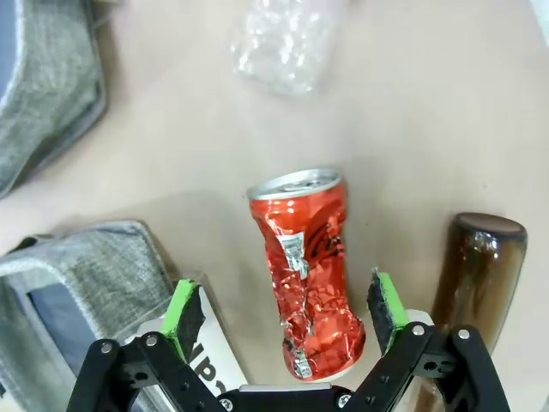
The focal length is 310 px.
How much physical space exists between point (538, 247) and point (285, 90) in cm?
21.6

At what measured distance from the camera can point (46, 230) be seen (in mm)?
236

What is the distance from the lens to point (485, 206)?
0.575 feet

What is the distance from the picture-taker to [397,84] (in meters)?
0.168

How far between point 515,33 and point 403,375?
0.728ft

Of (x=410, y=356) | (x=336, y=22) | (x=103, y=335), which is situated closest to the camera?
(x=410, y=356)

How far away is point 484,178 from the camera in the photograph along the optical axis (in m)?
0.172

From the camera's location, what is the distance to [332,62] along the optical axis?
17.1 cm

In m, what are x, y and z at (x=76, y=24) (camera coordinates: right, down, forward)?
(-0.133, -0.126, 0.153)

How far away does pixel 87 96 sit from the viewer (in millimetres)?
176

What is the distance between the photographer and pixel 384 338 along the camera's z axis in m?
0.110

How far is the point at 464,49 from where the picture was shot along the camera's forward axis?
0.154 metres

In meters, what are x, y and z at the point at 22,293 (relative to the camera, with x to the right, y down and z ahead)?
(-0.271, 0.088, 0.249)

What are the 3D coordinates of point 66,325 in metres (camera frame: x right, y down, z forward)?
(-0.210, 0.114, 0.251)

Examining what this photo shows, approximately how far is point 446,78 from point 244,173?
5.63 inches

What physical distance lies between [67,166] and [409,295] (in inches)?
11.08

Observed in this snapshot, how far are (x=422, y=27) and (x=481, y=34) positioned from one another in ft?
0.143

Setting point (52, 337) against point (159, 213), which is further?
point (52, 337)

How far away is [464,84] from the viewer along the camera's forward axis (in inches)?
6.29

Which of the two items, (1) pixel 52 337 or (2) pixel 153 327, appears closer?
(2) pixel 153 327

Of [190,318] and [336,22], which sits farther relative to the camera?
[336,22]

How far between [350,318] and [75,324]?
25.3 cm

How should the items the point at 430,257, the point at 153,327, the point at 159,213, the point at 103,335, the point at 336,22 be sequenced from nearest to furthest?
1. the point at 153,327
2. the point at 103,335
3. the point at 336,22
4. the point at 430,257
5. the point at 159,213
